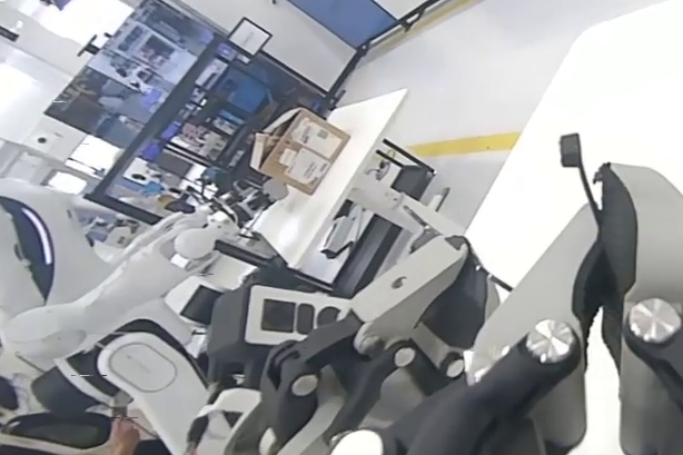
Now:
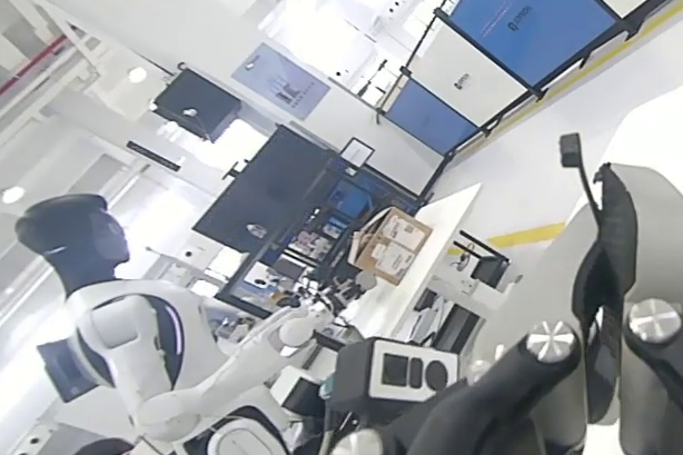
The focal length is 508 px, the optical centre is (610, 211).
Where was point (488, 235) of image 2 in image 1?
[411, 143]
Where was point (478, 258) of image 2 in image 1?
[400, 167]
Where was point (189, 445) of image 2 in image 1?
[74, 360]
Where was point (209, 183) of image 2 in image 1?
[61, 58]
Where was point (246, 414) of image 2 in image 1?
[140, 328]
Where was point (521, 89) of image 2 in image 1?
out of view
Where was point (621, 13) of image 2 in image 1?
out of view
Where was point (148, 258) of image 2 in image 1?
out of view
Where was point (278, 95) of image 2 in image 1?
out of view
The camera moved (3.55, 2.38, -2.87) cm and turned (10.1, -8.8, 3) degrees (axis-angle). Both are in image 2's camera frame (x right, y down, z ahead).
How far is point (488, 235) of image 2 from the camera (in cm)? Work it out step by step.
Match in image 1: (411, 143)
Lens distortion: small
Corrected for the turn = (411, 143) rotated by (-10.1, 8.8, -3) degrees = (497, 242)
Parallax in x = 497 - 488 = 9 px, too small to triangulate
Depth ≈ 310.3 cm
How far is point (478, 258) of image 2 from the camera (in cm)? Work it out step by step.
Match in image 1: (400, 167)
Lens distortion: small
Corrected for the turn = (400, 167) rotated by (-10.1, 8.8, -3) degrees = (487, 265)
Parallax in x = 487 - 478 = 9 px, too small to triangulate
Depth ≈ 272.1 cm
